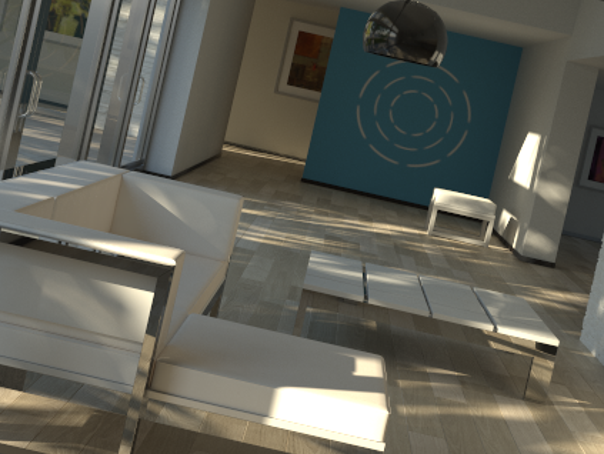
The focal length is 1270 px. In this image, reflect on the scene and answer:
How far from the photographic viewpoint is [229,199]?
5.59m

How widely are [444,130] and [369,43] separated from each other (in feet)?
37.4

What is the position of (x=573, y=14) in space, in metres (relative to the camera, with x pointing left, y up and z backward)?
(-2.57, 2.00, -11.81)

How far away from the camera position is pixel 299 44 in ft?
62.8

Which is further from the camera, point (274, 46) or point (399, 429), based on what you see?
point (274, 46)

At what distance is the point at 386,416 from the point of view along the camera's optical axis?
12.0ft

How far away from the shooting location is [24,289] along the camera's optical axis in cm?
364

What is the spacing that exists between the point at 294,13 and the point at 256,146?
2.11 m

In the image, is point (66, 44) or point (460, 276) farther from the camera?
point (460, 276)

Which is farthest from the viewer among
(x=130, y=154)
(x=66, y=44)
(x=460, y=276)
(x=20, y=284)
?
(x=130, y=154)

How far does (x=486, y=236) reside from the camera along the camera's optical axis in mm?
12625

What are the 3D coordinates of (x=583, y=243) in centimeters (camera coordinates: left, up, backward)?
(-352, -20, -1585)

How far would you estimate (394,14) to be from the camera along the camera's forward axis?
4060 millimetres

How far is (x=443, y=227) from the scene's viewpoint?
519 inches

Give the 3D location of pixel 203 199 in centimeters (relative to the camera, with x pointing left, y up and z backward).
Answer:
(43, 12, -559)

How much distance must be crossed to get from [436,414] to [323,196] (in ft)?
29.6

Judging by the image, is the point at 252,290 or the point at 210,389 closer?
the point at 210,389

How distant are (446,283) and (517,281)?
3.51 m

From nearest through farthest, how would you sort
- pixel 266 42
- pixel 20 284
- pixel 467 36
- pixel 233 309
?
1. pixel 20 284
2. pixel 233 309
3. pixel 467 36
4. pixel 266 42

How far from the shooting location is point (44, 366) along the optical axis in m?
3.66

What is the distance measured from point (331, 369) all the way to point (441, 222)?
1049cm

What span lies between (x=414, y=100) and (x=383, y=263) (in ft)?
19.7

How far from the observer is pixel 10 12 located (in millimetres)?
5849
